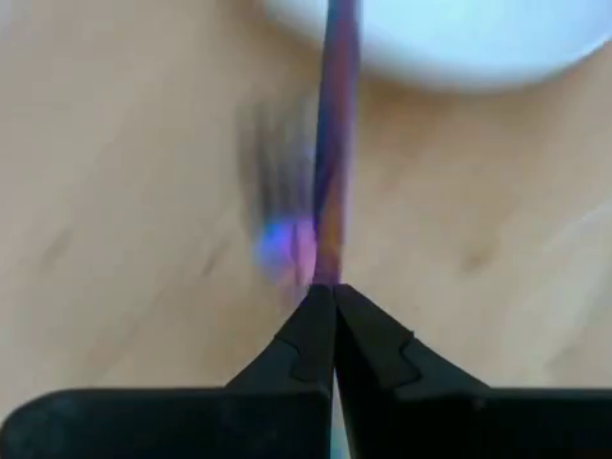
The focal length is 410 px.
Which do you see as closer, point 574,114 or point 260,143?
point 260,143

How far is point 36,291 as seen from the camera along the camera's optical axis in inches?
5.27

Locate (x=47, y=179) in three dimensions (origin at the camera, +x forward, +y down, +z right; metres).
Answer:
(0.139, -0.017, -0.088)

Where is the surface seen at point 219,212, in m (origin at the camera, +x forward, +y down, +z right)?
(0.148, -0.006, -0.031)

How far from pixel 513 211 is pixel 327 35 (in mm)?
102

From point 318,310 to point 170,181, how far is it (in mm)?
86

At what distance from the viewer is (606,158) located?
18.2 centimetres

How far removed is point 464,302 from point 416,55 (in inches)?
3.68

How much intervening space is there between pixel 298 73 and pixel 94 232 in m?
0.095

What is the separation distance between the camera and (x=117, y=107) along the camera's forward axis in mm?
147

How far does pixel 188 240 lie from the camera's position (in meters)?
0.145

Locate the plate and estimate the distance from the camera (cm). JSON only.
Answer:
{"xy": [464, 31], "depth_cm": 16.4}

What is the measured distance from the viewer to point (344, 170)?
158 mm

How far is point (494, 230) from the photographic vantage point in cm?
16.7

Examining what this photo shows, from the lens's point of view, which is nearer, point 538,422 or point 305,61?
point 538,422

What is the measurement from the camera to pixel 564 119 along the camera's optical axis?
7.12 inches

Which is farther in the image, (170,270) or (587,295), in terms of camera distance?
(587,295)

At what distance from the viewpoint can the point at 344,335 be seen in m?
0.084
